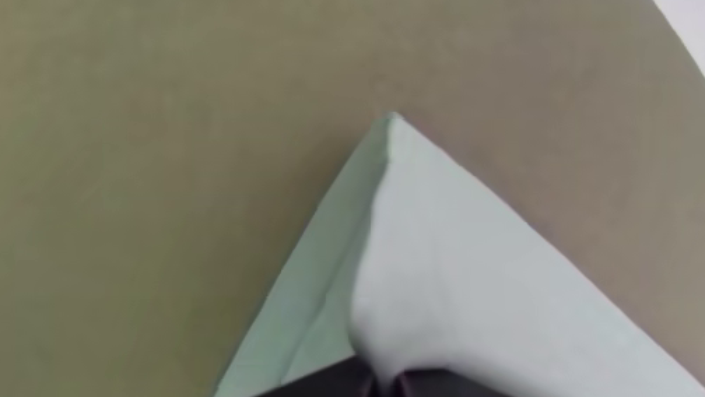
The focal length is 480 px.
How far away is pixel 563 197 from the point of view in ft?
0.681

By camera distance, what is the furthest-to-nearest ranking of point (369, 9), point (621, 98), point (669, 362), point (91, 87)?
point (669, 362)
point (621, 98)
point (369, 9)
point (91, 87)

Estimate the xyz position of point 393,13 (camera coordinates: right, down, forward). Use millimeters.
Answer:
(15, -74, 181)

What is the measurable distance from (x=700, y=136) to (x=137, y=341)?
1.011 feet

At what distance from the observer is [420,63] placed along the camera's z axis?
0.609 feet

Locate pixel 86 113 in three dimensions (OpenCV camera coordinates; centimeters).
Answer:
(-9.9, -3.3, 15.9)

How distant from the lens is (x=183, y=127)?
0.168 meters

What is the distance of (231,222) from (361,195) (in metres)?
0.050

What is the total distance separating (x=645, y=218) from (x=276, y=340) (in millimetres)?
195

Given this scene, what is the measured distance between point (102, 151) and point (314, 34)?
90 millimetres

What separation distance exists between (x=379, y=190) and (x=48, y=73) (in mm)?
136

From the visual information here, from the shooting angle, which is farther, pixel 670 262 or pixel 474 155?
pixel 670 262

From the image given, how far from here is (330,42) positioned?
17.7 centimetres

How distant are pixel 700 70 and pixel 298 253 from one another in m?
0.248

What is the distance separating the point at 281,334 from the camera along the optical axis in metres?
0.179

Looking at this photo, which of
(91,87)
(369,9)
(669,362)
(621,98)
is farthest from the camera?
(669,362)

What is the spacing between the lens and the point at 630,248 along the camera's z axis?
22.1 centimetres

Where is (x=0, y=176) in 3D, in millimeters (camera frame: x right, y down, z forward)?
(-137, -11, 152)

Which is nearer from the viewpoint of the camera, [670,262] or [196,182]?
[196,182]

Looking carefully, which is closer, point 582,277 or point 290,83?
point 290,83

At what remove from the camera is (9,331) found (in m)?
0.157

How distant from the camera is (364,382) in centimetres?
8.1

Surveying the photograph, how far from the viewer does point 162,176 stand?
0.551 feet
